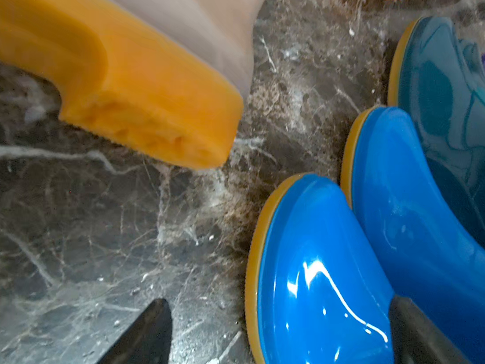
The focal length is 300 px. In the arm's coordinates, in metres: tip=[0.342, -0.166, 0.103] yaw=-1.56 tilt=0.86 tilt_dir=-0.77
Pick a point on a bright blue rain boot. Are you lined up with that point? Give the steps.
Bright blue rain boot: pixel (319, 292)
Where the gripper would land if lowered vertically: (176, 257)
Gap right in the picture ≈ 0.065 m
Gap up in the picture ≈ -0.020 m
Picture right, in the arm's axes = (cos(yaw), sin(yaw)) = (cos(-1.56), sin(-1.56)) = (0.011, -1.000)
Picture up, in the arm's axes = (-sin(yaw), cos(yaw)) = (1.000, 0.011)
Move = gap right × picture right + gap up × picture up = 0.065 × (0.011, -1.000) + (-0.020) × (1.000, 0.011) = (-0.019, -0.065) m
Target = tip + move = (0.342, -0.166) + (-0.019, -0.065) = (0.323, -0.231) m
Length of the move = √((-0.019)² + (-0.065)²) = 0.068 m
Lined up (within 0.02 m)? 0.068 ≥ 0.02, so no
